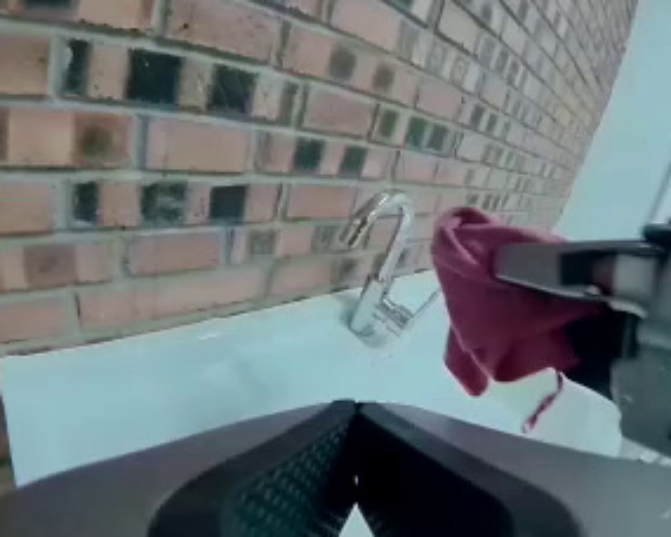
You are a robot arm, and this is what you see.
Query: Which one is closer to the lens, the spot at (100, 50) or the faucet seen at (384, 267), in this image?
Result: I'd say the spot at (100, 50).
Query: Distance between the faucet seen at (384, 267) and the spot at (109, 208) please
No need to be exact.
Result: Estimated: 15 in.
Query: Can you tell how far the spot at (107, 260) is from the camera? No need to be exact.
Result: 13 in, roughly.
